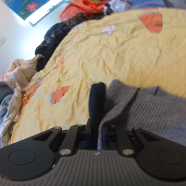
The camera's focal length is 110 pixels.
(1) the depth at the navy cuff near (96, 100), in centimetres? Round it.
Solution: I'd estimate 13 centimetres.
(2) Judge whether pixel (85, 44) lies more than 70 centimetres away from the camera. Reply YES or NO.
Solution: NO.
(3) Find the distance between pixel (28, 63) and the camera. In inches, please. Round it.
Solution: That's 25 inches.
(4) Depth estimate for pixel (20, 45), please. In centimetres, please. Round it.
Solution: Its depth is about 148 centimetres.
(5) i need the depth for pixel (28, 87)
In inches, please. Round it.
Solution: About 24 inches.
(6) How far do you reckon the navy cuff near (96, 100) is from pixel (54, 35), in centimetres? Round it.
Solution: I'd say 83 centimetres.
